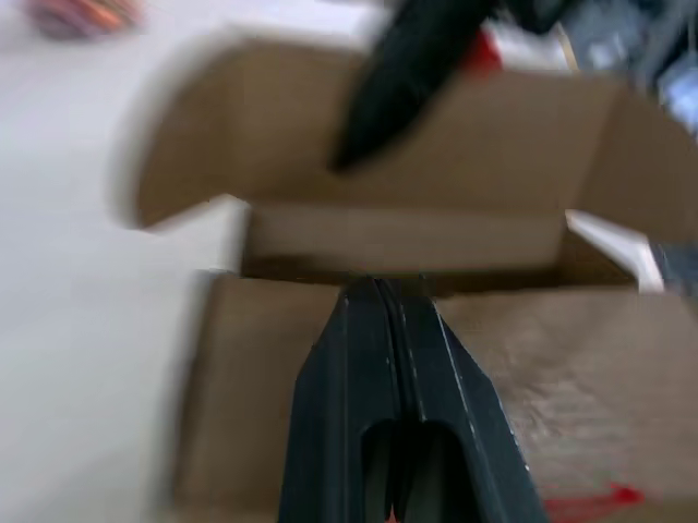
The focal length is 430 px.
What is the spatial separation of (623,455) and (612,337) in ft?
0.107

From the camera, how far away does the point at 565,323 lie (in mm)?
120

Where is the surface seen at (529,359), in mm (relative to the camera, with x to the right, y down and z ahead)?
(47, 25, 110)

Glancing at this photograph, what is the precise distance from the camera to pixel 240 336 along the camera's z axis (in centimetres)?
10.5

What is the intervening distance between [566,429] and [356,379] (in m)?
0.068

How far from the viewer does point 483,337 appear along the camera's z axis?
11.5 centimetres

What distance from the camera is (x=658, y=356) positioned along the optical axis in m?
0.113

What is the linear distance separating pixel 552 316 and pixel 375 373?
0.270 ft

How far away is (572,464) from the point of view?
9.6 centimetres

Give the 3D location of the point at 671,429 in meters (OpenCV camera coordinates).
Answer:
(0.075, 0.039, 0.099)

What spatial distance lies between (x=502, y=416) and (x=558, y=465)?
0.163 feet

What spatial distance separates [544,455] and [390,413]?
6.4 centimetres

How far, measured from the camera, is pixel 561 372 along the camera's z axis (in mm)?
108

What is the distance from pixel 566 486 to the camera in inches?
3.65

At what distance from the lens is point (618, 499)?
9.2 centimetres

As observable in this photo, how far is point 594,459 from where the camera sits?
0.097 meters

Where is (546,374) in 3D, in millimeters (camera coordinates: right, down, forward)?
(50, 28, 107)

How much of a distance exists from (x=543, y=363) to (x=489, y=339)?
1.5cm
